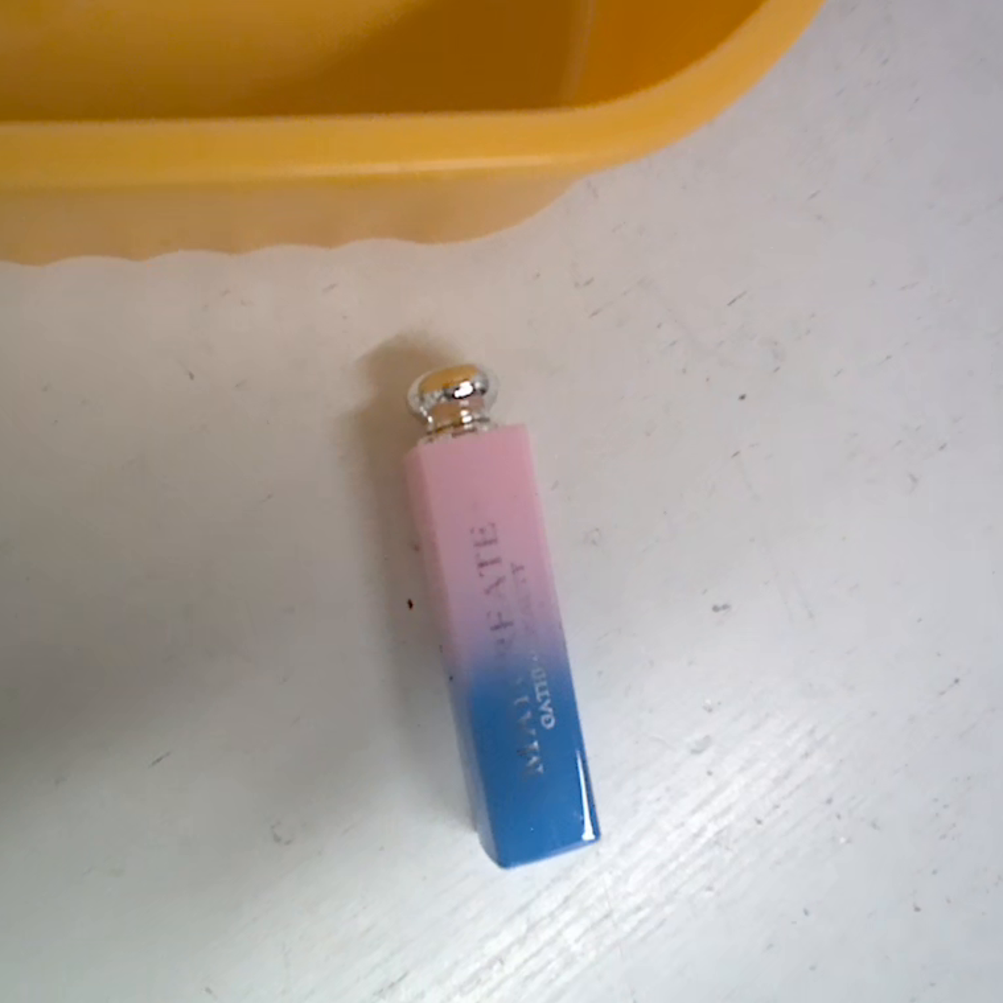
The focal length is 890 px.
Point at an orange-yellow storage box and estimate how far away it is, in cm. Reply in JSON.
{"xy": [38, 173], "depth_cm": 9.0}
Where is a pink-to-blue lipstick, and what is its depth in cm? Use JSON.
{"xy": [500, 624], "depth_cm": 14.9}
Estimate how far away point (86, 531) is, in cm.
15.3
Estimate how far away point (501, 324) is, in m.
0.165
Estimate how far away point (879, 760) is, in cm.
18.8
